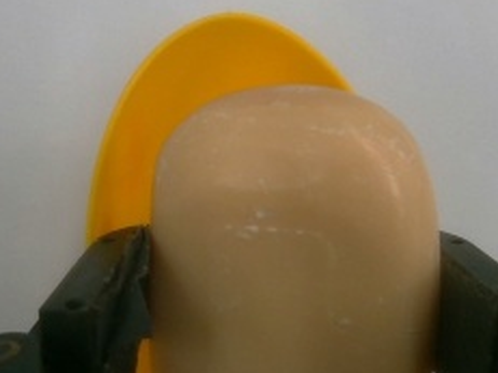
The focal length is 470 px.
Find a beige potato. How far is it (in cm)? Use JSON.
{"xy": [294, 277], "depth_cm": 8.0}
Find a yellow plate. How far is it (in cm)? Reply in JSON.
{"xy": [227, 39], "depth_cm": 15.2}
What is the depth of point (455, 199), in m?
0.177
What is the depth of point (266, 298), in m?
0.081
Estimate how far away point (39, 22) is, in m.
0.148
